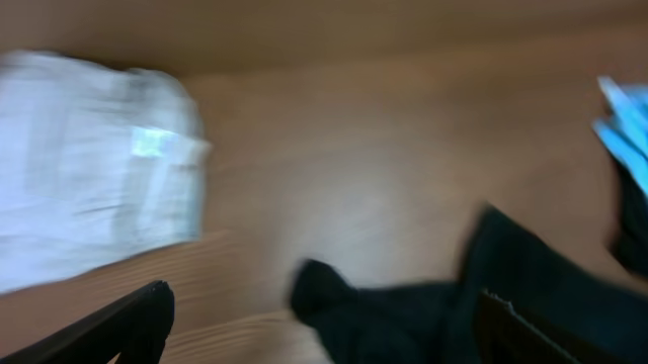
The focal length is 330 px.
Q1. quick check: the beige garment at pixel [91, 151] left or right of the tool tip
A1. Left, as far as I can tell.

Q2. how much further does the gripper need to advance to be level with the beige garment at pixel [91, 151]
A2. Around 306 millimetres forward.

